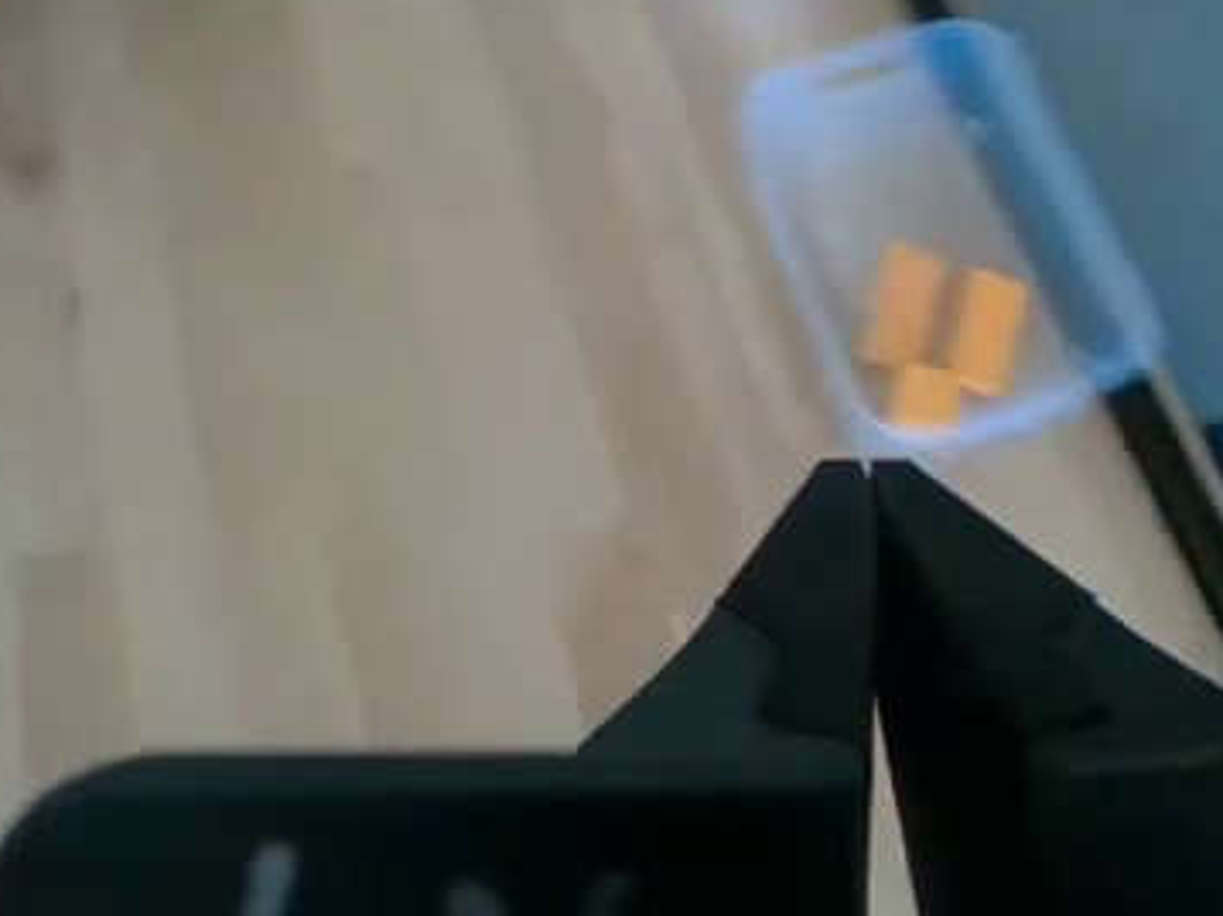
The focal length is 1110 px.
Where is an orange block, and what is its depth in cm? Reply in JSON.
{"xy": [995, 295], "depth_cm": 56.3}
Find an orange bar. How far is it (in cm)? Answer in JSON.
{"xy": [927, 391], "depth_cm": 54.4}
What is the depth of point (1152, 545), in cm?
53.4
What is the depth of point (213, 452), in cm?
53.7
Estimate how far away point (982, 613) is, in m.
0.072
